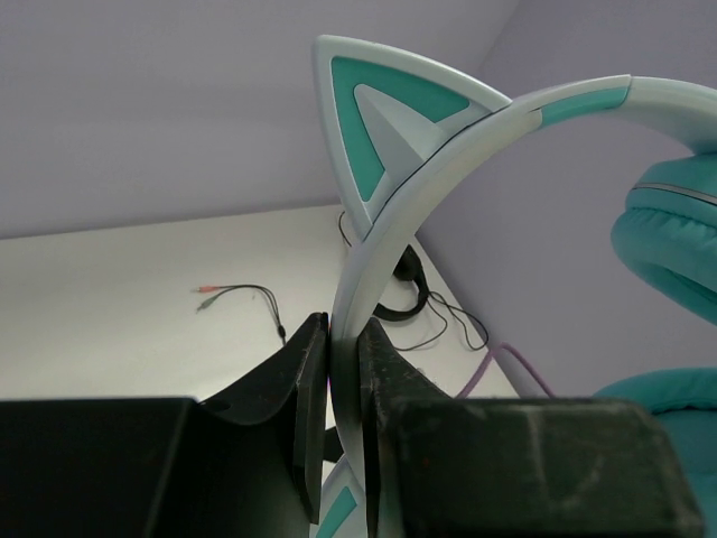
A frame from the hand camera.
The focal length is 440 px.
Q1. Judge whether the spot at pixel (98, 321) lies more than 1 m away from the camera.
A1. Nope.

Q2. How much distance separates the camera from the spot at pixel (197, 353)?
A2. 68.8 cm.

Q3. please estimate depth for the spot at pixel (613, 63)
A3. 67.6 cm.

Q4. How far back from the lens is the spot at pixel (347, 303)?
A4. 12.3 cm.

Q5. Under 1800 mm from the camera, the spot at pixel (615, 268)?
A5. Yep.

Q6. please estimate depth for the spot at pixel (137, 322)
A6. 67.6 cm.

